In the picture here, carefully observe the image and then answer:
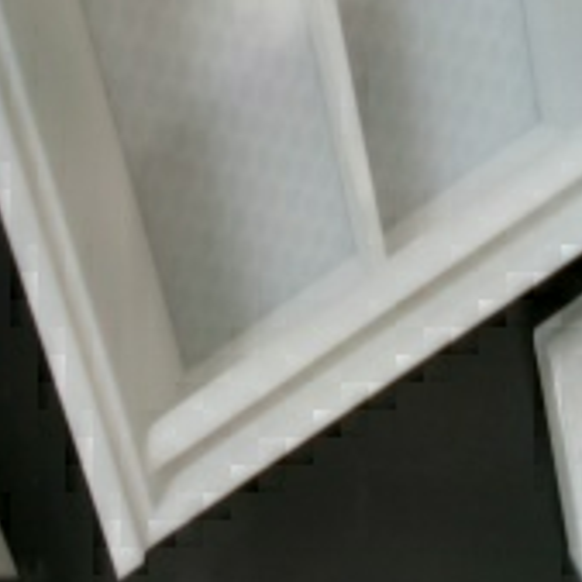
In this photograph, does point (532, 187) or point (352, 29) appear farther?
point (352, 29)

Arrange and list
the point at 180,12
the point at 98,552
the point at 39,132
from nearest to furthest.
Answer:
the point at 39,132 < the point at 180,12 < the point at 98,552

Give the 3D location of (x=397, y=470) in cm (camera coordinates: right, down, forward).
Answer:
(3.8, 3.6, 19.2)

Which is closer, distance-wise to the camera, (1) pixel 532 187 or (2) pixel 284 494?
(1) pixel 532 187

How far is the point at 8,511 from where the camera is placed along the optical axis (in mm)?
186

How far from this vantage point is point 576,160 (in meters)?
0.12

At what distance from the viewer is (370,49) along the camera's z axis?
16.9cm

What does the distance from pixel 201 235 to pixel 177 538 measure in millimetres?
63

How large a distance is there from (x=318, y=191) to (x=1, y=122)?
93mm

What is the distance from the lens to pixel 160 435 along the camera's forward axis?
5.11 inches

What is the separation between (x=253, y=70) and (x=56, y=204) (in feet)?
0.23

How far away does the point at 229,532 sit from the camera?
0.19 m

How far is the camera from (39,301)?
0.12 metres

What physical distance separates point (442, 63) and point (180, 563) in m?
0.13

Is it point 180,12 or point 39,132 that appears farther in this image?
point 180,12

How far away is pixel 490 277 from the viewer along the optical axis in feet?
0.41

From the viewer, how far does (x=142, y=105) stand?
0.17m

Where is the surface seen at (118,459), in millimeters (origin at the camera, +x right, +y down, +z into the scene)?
(-39, 22, 123)

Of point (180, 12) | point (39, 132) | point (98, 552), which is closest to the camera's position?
point (39, 132)

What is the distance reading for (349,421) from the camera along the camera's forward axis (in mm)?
188

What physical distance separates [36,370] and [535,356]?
168 millimetres

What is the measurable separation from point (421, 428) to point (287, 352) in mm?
80

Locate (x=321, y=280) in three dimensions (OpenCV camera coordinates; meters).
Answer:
(0.010, -0.002, 0.178)
